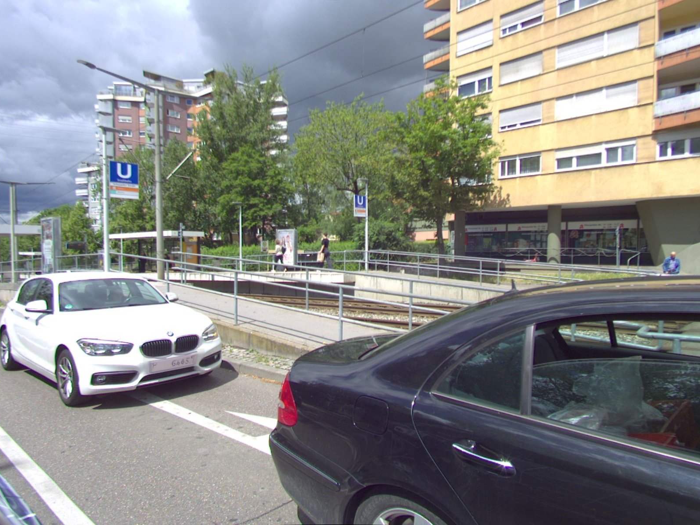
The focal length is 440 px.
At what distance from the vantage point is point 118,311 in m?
5.13

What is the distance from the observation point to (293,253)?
2246 centimetres

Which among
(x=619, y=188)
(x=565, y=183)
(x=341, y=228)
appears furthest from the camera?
(x=341, y=228)

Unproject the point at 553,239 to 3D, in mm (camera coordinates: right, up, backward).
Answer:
(11738, 1288, -25646)

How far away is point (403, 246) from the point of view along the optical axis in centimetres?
3055

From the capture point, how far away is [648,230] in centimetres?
2327

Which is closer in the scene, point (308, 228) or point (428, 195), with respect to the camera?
point (428, 195)

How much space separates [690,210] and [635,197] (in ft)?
8.27

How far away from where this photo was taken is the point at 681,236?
21.9 metres

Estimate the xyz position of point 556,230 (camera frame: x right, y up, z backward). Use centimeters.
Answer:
(1191, 181, -2555)

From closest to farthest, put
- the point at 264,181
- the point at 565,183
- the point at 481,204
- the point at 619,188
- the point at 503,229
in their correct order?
the point at 619,188, the point at 565,183, the point at 481,204, the point at 503,229, the point at 264,181

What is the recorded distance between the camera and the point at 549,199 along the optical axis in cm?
2488

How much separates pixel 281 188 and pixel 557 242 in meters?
33.6

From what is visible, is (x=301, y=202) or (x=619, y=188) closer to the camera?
(x=619, y=188)

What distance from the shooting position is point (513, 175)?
26.3 m

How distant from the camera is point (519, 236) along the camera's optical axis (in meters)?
30.1

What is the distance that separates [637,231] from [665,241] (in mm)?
3306

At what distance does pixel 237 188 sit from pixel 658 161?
42060 mm

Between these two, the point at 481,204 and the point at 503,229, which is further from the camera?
the point at 503,229

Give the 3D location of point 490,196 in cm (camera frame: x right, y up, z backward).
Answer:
(864, 399, -2726)

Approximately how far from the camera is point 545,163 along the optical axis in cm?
2502

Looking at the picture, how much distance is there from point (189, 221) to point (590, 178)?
156 ft

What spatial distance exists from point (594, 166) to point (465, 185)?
21.5ft
